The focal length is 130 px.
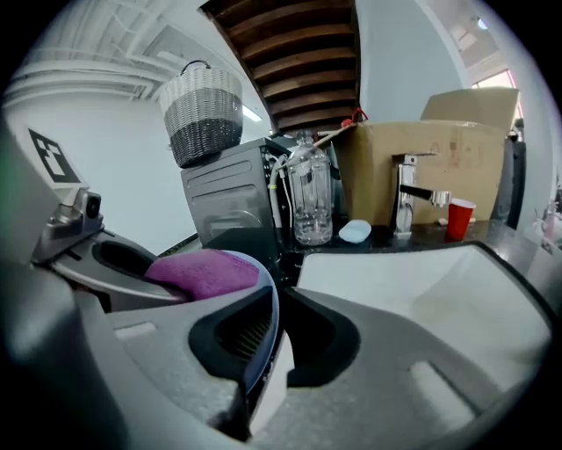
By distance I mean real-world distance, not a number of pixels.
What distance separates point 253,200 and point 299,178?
32.3cm

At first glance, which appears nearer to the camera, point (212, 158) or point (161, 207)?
point (212, 158)

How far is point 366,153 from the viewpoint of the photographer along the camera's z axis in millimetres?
259

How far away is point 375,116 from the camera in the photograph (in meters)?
1.06

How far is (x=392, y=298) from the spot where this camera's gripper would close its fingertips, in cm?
17.3

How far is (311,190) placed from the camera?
238 mm

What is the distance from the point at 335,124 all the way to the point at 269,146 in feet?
6.22

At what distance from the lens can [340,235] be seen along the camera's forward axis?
268 mm

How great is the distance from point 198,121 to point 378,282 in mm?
720

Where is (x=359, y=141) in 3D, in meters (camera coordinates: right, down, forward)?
(0.198, -0.200, 0.266)

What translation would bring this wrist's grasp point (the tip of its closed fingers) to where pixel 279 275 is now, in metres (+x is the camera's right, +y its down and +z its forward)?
(0.009, 0.031, 0.101)

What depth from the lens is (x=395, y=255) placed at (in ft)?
0.67

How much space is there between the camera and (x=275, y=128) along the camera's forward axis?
69.66 inches

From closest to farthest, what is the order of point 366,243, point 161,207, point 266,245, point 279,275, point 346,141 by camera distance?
point 279,275 < point 366,243 < point 266,245 < point 346,141 < point 161,207

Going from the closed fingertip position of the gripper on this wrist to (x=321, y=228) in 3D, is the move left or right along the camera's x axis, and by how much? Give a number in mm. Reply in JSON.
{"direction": "right", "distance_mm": 94}

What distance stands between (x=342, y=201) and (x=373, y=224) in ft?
3.18

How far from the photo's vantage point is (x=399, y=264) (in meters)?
0.18

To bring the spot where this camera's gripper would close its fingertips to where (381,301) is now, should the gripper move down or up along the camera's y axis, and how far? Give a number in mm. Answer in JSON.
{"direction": "down", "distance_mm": 51}

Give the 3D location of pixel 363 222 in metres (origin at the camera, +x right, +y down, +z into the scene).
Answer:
(0.194, -0.002, 0.272)

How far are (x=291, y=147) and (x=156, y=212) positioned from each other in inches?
71.42

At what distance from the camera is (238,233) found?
40.3 cm

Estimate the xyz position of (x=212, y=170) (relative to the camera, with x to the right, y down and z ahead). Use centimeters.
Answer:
(-29.3, -23.6, 53.6)

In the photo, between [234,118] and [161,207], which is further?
[161,207]

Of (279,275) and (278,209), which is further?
(278,209)

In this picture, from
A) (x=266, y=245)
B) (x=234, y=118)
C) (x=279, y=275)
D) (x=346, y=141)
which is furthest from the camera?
(x=234, y=118)

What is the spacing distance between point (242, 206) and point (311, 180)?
38.7cm

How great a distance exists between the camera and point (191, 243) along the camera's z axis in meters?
1.85
